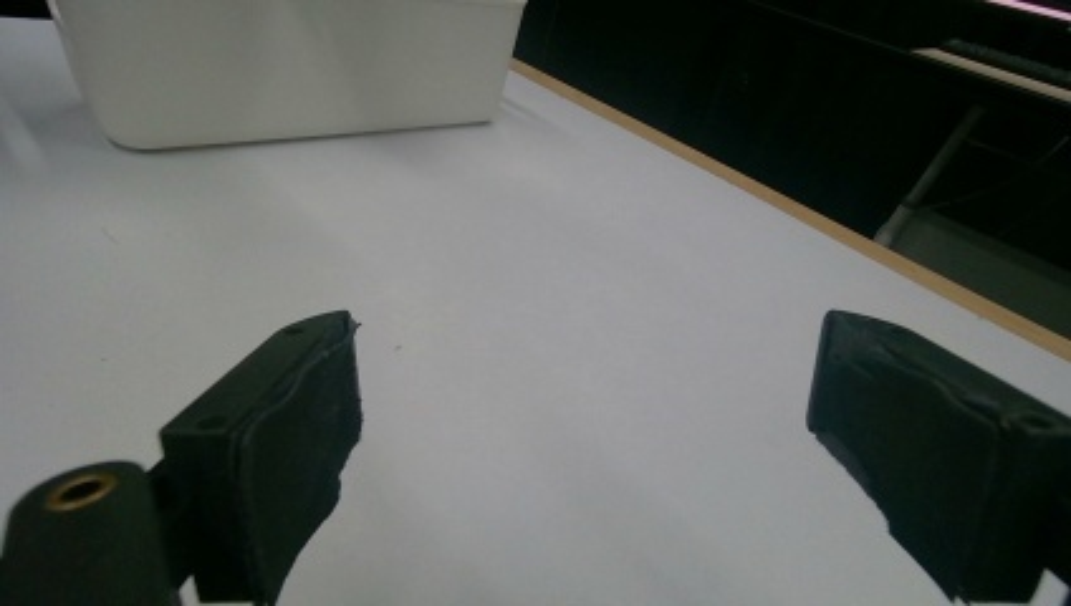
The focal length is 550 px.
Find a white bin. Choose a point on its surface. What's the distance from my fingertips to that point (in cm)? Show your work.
Where the fingertips would meet: at (577, 334), depth ≈ 11.2 cm
White bin: at (205, 71), depth ≈ 29.1 cm
Forward = object depth − fingertip depth = 29.1 − 11.2 = 17.9 cm
Right of the fingertips ≈ -18.4 cm
Down from the fingertips ≈ -13.0 cm
Straight-line distance = √(forward² + right² + down²) = √(17.9² + (-18.4)² + (-13.0)²) = 28.8 cm
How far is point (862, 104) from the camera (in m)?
1.48
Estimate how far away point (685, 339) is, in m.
0.28
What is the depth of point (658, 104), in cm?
156.6
